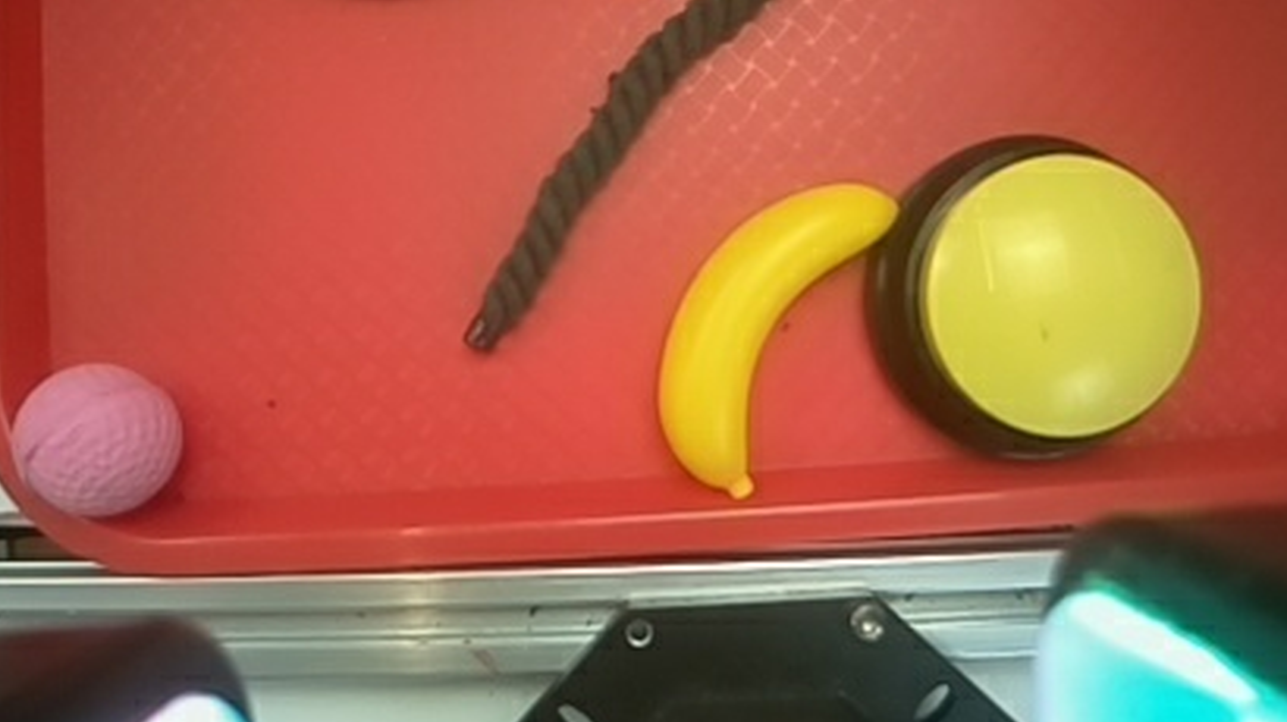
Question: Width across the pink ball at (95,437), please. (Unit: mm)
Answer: 40 mm

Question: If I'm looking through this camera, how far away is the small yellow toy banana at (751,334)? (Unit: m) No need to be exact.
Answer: 0.27 m

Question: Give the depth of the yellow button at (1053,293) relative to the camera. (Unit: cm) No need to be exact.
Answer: 25 cm

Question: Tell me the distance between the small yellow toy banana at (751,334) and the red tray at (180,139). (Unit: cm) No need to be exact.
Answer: 17 cm

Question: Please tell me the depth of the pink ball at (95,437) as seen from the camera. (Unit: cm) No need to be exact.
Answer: 25 cm

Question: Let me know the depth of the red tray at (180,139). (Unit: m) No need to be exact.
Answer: 0.29 m

